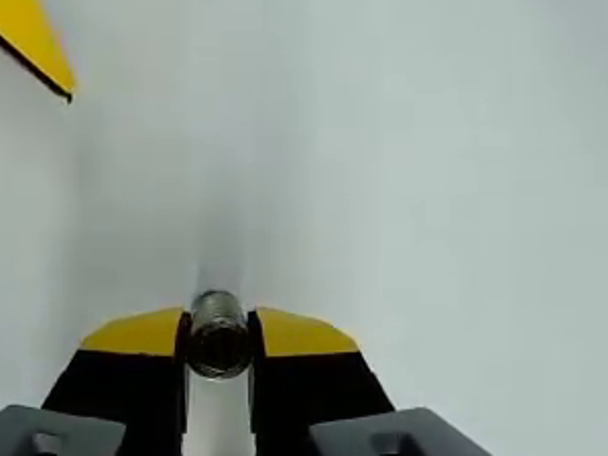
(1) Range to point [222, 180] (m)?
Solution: 0.153 m
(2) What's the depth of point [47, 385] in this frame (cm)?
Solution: 13.2 cm
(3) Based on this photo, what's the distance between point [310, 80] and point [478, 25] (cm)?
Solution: 10.2 cm
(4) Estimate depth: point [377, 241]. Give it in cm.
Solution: 16.7 cm
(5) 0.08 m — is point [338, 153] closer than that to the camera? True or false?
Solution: False
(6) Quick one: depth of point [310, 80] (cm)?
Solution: 16.4 cm
